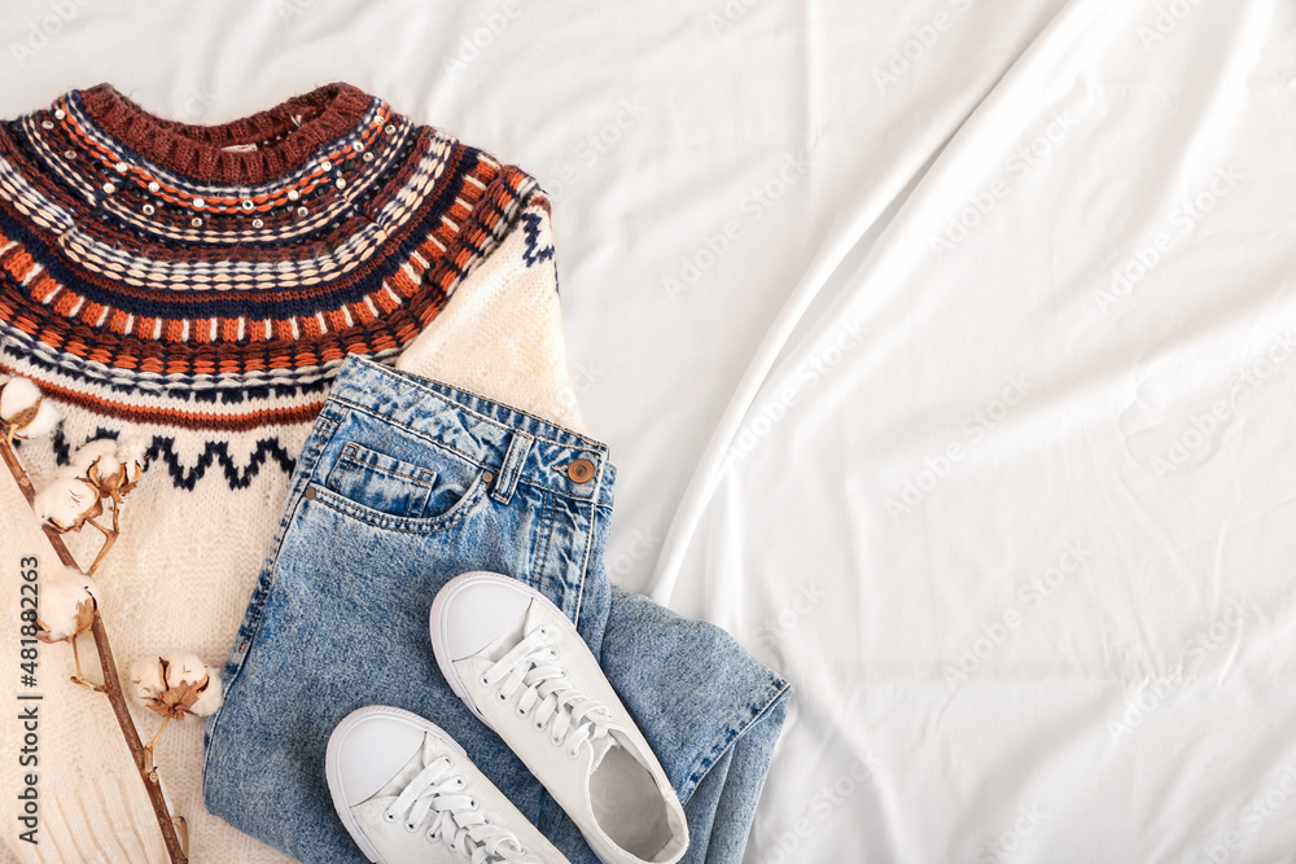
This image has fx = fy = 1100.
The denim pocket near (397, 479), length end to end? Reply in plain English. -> From one end to the other, the denim pocket near (397, 479) is roughly 117 mm.
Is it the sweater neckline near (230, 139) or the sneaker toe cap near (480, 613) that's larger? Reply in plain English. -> Of the sweater neckline near (230, 139) and the sneaker toe cap near (480, 613), the one you would call bigger is the sweater neckline.
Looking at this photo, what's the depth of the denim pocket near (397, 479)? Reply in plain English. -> The denim pocket near (397, 479) appears at a camera distance of 772 mm.
